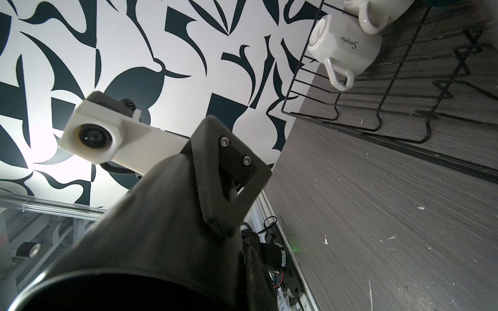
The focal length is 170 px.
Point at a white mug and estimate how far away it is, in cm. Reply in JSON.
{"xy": [341, 47], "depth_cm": 31.0}
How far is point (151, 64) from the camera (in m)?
0.512
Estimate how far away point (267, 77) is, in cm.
56.8
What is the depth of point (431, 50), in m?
0.264
